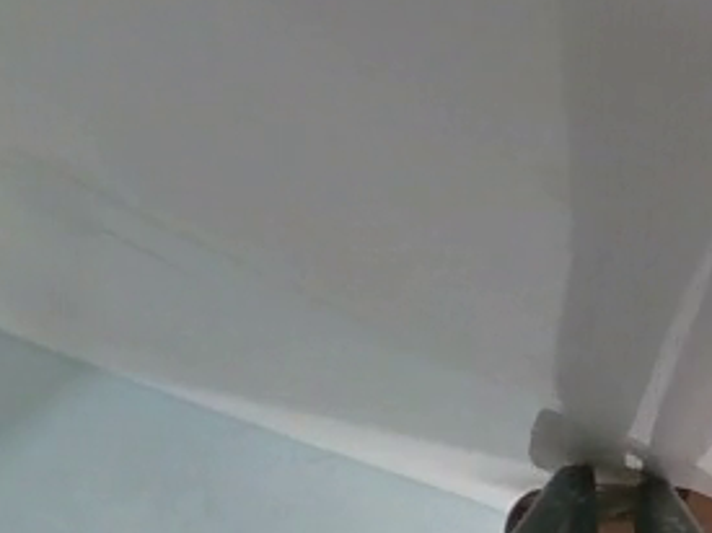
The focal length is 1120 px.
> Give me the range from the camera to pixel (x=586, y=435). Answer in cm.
Pixel (x=586, y=435) sits about 12.5 cm away.
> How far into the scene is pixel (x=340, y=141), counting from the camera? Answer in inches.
Depth: 3.1 in.
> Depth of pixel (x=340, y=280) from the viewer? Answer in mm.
Somewhere near 103 mm.
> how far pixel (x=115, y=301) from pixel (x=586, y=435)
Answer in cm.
That's roughly 5.4 cm.
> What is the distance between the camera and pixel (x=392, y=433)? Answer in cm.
The camera is 15.5 cm from pixel (x=392, y=433).
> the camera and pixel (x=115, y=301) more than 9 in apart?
nope
